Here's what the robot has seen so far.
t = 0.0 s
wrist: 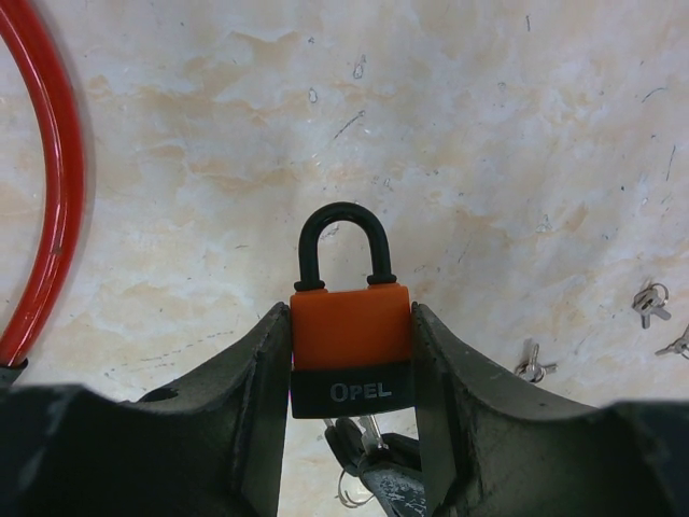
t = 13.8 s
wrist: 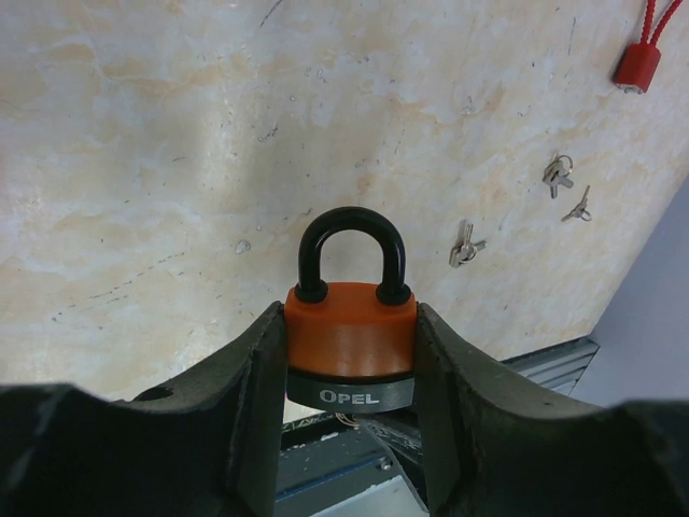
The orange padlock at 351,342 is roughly 1.6 in across.
